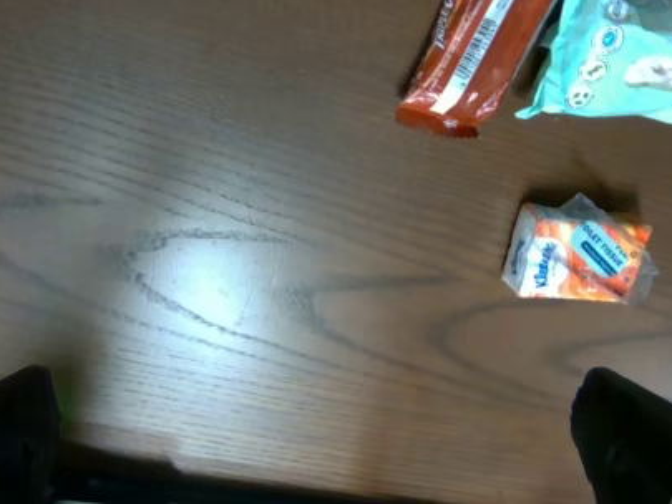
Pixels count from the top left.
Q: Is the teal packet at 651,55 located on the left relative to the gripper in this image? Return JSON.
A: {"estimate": false}
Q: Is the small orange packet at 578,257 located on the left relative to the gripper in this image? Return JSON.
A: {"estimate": false}
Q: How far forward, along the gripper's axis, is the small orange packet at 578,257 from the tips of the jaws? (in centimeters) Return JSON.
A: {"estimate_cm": 19.8}
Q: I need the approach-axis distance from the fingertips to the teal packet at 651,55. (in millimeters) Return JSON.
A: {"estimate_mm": 193}
